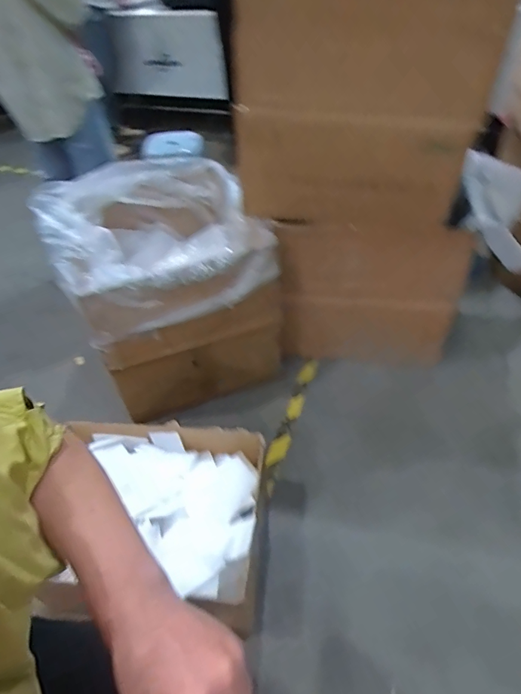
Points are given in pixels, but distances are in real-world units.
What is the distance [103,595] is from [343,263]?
1.15 meters

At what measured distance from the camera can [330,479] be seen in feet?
4.17

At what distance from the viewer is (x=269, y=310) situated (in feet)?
4.44

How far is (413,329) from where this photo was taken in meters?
1.41

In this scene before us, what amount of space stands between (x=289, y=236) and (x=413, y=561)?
0.93 m

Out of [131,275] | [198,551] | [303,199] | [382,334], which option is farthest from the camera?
[382,334]

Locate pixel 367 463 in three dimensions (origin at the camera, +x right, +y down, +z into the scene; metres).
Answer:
(0.321, 0.352, 1.292)

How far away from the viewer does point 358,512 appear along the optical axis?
119.1 centimetres

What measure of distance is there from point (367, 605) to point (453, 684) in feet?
0.72

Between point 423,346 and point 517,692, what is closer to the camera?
point 517,692

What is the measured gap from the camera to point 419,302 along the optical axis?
135.6 cm

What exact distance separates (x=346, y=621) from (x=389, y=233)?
1.02m

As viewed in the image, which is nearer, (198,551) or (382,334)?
(198,551)

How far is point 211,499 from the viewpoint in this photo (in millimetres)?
984

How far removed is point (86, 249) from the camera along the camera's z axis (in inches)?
45.49

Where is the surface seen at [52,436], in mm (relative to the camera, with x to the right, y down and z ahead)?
(-157, 68, 325)

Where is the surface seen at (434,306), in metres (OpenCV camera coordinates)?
(0.550, -0.129, 1.355)

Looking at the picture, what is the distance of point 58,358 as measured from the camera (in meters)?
1.84

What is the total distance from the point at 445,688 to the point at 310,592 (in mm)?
337

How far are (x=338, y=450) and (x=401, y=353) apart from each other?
39.5 cm

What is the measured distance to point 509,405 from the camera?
4.487 feet

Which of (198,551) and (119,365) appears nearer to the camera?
(198,551)

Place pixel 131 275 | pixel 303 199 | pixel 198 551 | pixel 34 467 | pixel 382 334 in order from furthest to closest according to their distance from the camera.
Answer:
pixel 382 334 > pixel 303 199 > pixel 131 275 > pixel 198 551 > pixel 34 467
